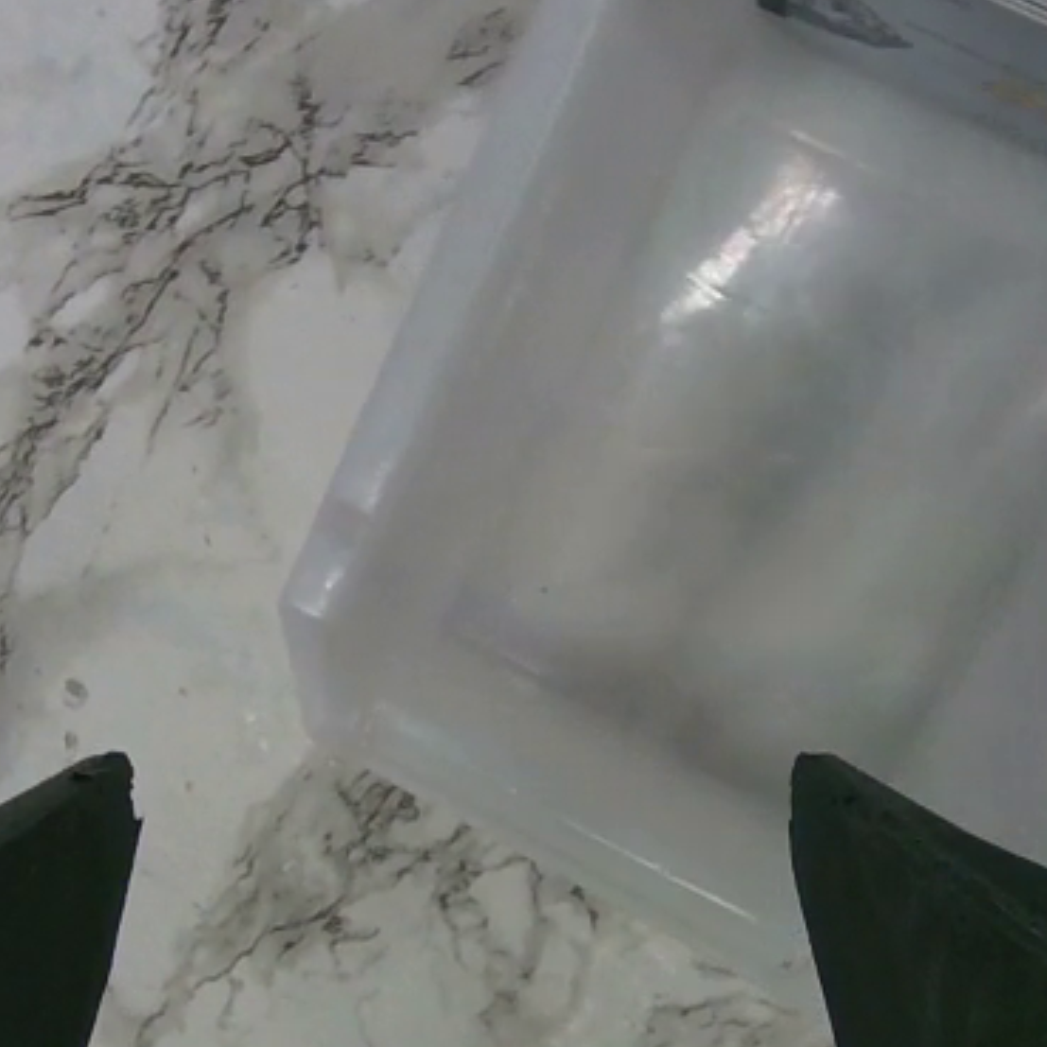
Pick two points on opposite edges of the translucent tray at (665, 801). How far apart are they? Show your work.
True span ≈ 17.3 cm
Edge pixels: (663, 918), (998, 139)
Apparent span = √((998 − 663)² + (918 − 139)²) = 848 px
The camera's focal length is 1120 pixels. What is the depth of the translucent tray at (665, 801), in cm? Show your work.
Depth = focal length × true span / apparent span = 1120 × 17.3 / 848 = 22.8 cm
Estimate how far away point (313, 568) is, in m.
0.169
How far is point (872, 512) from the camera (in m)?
0.225
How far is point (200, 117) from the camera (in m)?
0.242
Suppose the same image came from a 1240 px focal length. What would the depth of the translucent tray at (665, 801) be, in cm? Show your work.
Depth = focal length × true span / apparent span = 1240 × 17.3 / 848 = 25.3 cm
